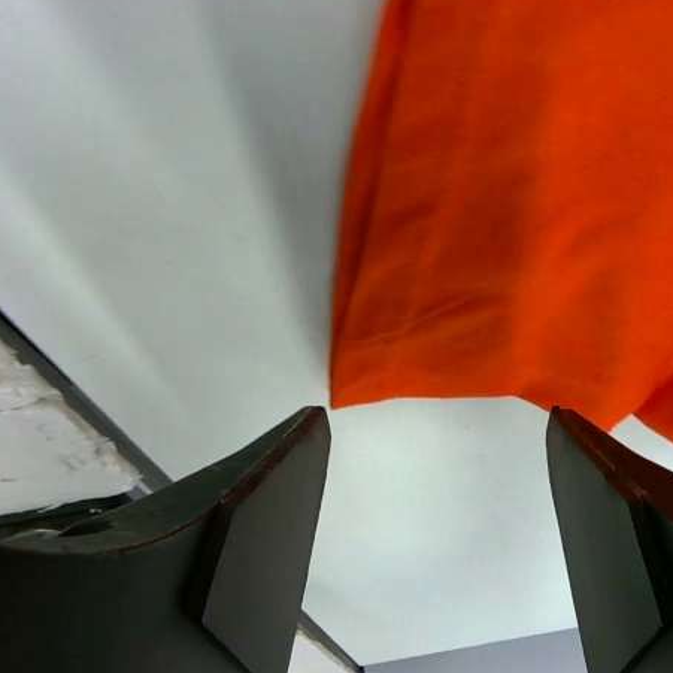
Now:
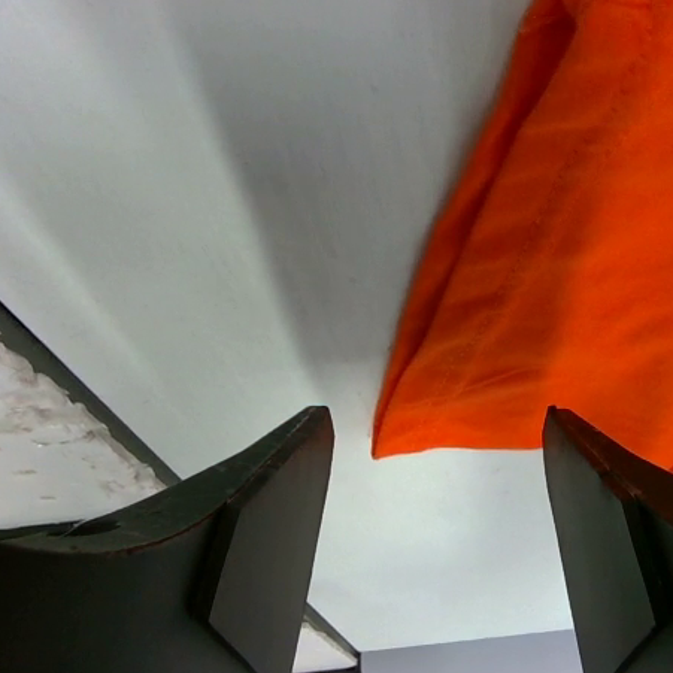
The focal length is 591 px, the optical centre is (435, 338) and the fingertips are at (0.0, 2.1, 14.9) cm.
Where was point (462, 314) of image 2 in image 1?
[395, 228]
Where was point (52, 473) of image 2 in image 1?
[9, 449]
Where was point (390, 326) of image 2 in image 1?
[330, 252]
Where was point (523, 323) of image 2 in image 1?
[459, 238]
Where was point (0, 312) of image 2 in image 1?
out of view
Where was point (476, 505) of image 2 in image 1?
[452, 472]
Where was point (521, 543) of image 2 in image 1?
[508, 523]
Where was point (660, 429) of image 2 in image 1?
[619, 356]
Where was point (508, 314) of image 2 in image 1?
[442, 227]
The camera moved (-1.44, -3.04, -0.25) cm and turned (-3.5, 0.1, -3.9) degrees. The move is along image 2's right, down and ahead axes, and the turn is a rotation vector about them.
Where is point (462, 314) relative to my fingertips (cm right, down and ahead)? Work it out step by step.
Match in image 1: (395, 228)
Lens distortion: small
Corrected for the turn = (395, 228) rotated by (3.5, -0.1, 3.9) degrees = (402, 188)
Disparity in y = 188 - 314 = -126 px
Pixels from centre = 188 - 338 = -150 px
Depth = (focal length * move down - pixels from centre * move ahead) / disparity = (591 * (-3.04) - (-150) * (-0.25)) / (-126) = (-1796.64 - 37.5) / (-126) = -1834.14 / (-126) = 14.6 cm
Right of the camera = (x - centre x) * depth / focal length = (462 - 435) * 14.6 / 591 = 0.7 cm
Down from the camera = (y - centre y) * depth / focal length = (314 - 338) * 14.6 / 591 = -0.6 cm
From the fingertips = (right, down, depth) - fingertips = (0.7, -0.6, 14.6) - (0.0, 2.1, 14.9) = (0.7, -2.7, -0.3) cm
Between the fingers? no
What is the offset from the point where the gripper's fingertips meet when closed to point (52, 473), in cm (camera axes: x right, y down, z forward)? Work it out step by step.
Match in image 1: (9, 449)
Lens distortion: small
Corrected for the turn = (9, 449) rotated by (3.5, -0.1, 3.9) degrees = (6, 383)
Disparity in y = 383 - 473 = -90 px
Pixels from centre = 383 - 338 = 45 px
Depth = (focal length * move down - pixels from centre * move ahead) / disparity = (591 * (-3.04) - 45 * (-0.25)) / (-90) = (-1796.64 - (-11.25)) / (-90) = -1785.39 / (-90) = 19.8 cm
Right of the camera ≈ -13.0 cm
Down from the camera ≈ 4.6 cm
From the fingertips = (right, down, depth) - fingertips = (-13.0, 4.6, 19.8) - (0.0, 2.1, 14.9) = (-13.0, 2.5, 4.9) cm
Between the fingers? no
